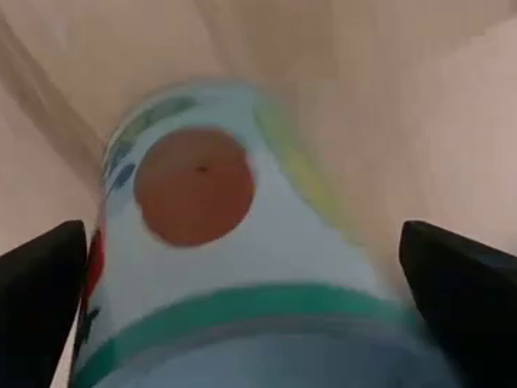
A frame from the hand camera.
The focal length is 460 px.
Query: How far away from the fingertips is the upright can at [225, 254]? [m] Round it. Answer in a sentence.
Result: The straight-line distance between the gripper tips and the upright can at [225, 254] is 0.03 m.
